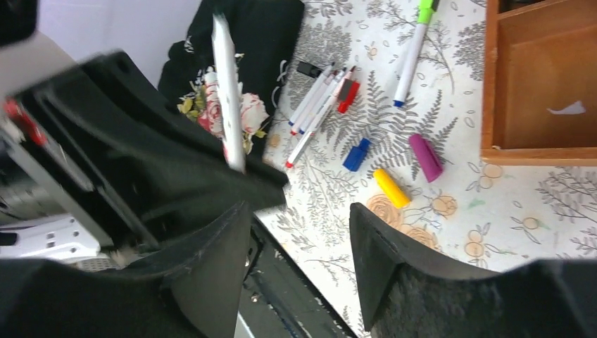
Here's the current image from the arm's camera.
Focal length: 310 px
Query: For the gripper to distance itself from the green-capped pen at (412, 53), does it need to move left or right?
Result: left
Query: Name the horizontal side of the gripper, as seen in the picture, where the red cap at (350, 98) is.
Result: right
